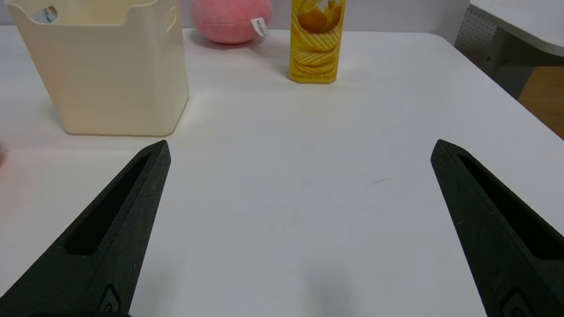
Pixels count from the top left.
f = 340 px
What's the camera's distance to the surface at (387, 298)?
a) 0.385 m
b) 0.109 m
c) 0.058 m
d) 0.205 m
d
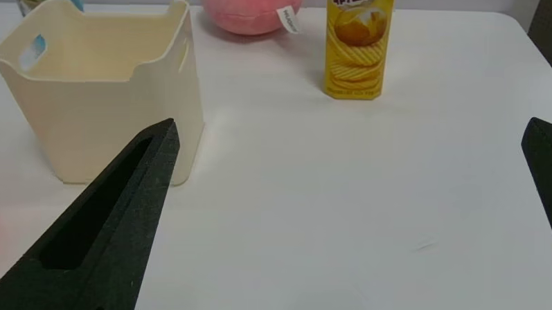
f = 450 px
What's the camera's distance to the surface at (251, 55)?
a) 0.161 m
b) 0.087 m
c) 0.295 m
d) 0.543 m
d
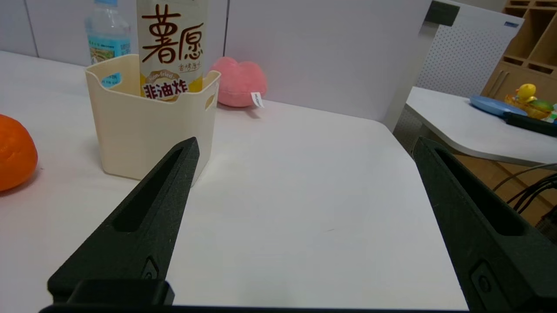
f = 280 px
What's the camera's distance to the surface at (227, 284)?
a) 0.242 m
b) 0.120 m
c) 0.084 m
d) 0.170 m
a
